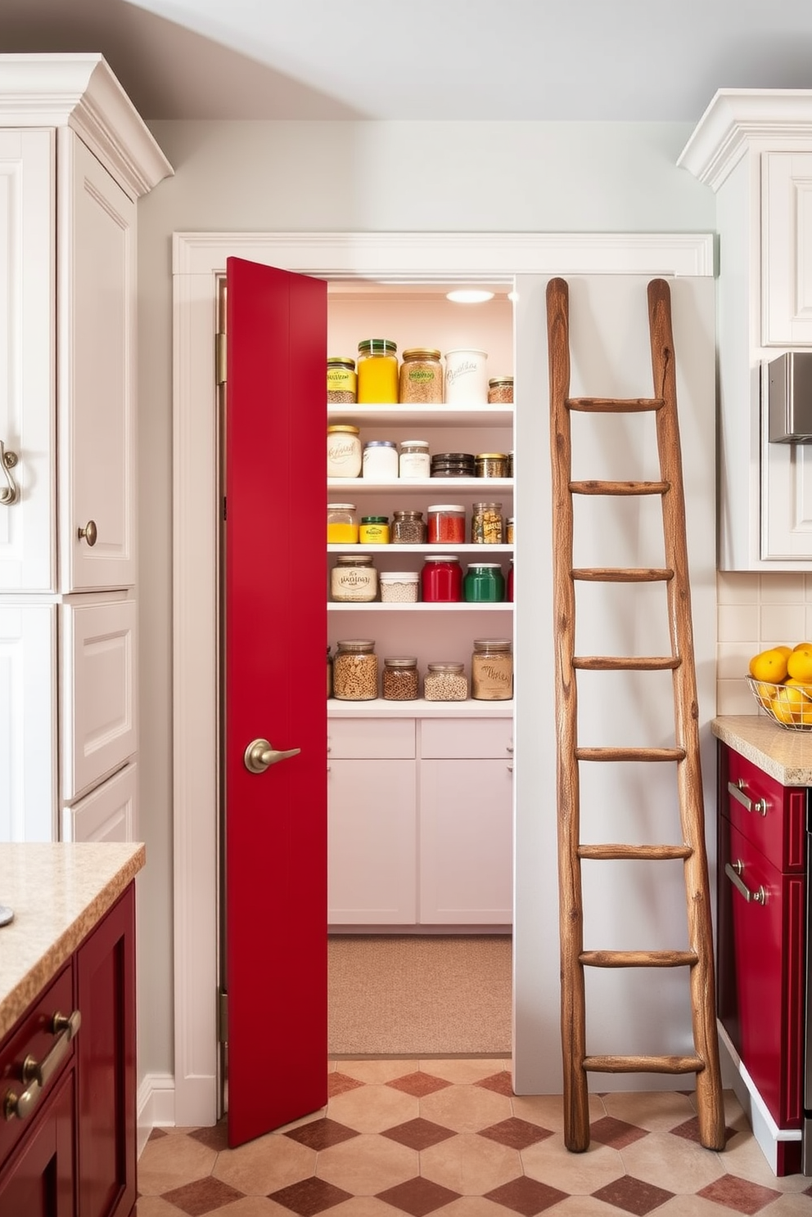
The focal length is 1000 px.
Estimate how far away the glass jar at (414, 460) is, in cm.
373.8
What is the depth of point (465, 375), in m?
3.604
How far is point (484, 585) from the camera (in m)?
3.838
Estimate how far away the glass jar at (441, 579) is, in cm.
385.2
